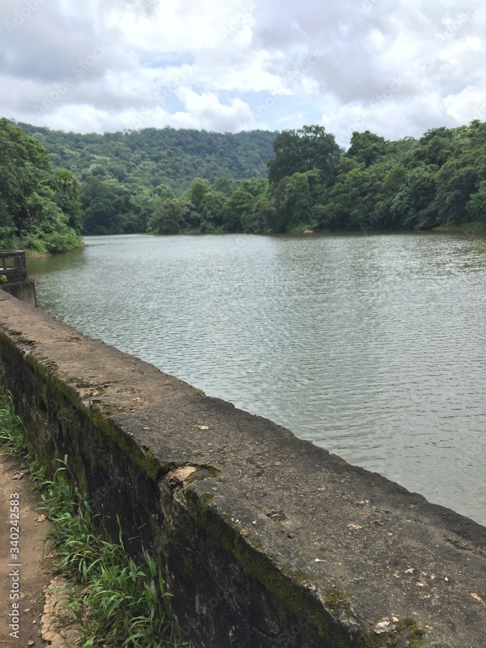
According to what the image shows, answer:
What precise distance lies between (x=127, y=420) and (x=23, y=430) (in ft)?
5.62

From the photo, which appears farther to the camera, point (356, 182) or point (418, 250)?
point (356, 182)

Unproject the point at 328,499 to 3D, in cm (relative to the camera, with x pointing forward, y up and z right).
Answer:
(162, -55, 27)

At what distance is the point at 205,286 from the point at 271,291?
2.88m

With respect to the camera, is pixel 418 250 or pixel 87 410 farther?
pixel 418 250

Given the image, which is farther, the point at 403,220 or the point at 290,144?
the point at 290,144

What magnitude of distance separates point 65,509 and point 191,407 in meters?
0.85

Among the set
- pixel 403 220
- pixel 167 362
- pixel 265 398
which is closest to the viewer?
pixel 265 398

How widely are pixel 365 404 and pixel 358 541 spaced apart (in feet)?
17.7

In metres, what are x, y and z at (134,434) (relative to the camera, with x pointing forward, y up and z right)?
(2.02, -0.43, -0.42)

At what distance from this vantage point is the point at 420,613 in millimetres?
1124

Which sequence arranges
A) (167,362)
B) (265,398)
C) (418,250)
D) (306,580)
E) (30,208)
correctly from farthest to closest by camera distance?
(30,208) > (418,250) > (167,362) > (265,398) > (306,580)

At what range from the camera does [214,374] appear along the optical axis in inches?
323

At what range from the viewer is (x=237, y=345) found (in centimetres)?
973

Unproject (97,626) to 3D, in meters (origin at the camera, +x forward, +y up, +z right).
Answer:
(1.87, -1.09, -0.52)

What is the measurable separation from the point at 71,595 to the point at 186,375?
6.19 m

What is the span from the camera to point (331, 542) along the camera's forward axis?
140cm

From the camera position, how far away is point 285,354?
8.91 m

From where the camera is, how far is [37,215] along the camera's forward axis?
123 ft

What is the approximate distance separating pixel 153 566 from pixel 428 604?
98 cm

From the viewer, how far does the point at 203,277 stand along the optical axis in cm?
2033

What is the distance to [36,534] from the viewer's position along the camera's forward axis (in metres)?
2.56

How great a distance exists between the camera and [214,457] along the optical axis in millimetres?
1922
